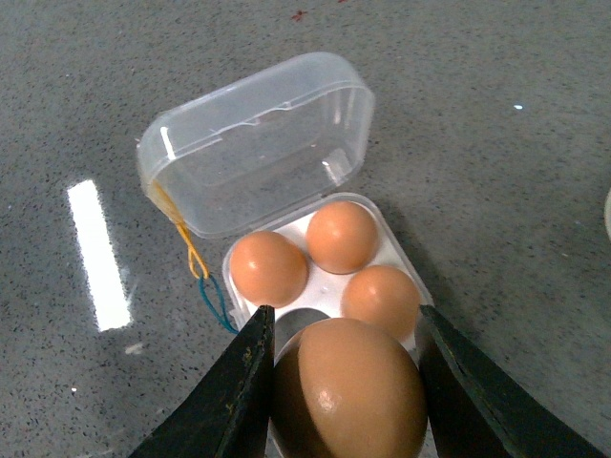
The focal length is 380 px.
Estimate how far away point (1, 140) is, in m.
0.341
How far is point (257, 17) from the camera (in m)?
0.365
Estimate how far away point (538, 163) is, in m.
0.264
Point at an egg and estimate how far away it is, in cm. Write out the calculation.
Location: (268, 266)
Endpoints: (236, 242), (298, 295)
Apparent span = √((298 - 236)² + (295 - 242)²) = 82 px
Real span ≈ 4.5 cm
Distance from the camera = focal length × real span / apparent span = 380 × 4.5 / 82 = 20.9 cm
